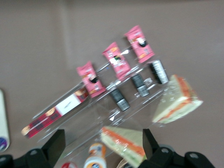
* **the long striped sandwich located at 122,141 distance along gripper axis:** 0.197 meters.
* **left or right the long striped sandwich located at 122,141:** Right.
